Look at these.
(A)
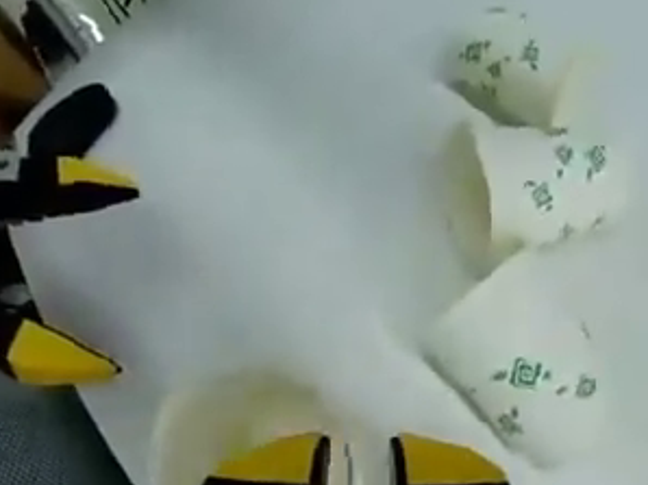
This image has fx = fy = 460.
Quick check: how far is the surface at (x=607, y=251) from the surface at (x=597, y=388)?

0.101 metres

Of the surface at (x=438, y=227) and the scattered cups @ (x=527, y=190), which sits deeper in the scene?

The surface at (x=438, y=227) is the more distant one.

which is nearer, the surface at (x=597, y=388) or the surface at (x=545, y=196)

The surface at (x=597, y=388), by the look of it.

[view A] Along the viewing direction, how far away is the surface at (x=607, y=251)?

Approximately 0.224 metres.

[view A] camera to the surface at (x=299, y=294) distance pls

Around 0.260 metres.

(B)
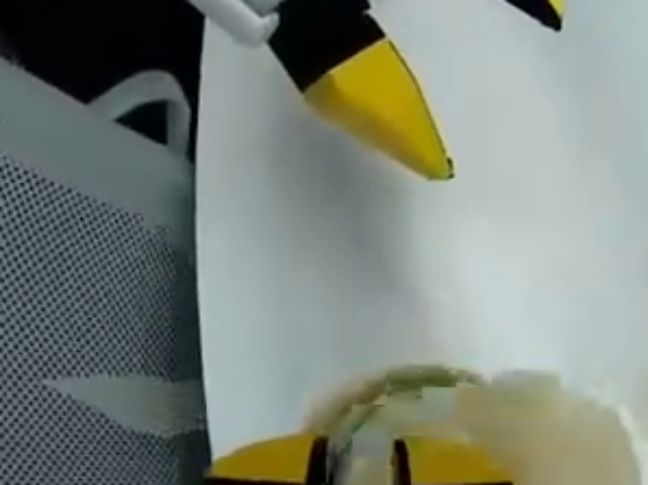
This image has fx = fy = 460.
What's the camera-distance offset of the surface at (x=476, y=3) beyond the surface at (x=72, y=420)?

By about 0.077 metres.

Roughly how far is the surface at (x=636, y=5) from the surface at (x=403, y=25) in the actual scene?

Around 0.195 metres, point to point.

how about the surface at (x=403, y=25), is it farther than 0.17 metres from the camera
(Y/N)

Y

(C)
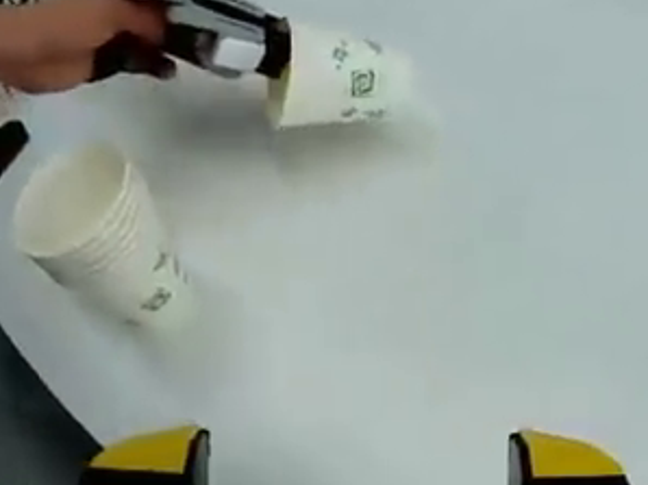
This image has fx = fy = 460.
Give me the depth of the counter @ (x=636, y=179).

0.288 metres or so.

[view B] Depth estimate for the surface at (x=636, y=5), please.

Maybe 0.261 metres.

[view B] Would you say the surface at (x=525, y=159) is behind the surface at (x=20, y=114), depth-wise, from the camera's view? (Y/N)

Y

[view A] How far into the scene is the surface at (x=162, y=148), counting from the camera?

It's about 0.328 metres away.

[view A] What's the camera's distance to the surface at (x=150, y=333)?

0.272 metres or so.

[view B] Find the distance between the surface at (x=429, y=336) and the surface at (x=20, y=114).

Just about 0.240 metres.

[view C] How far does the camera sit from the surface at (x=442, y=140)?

Approximately 0.336 metres.

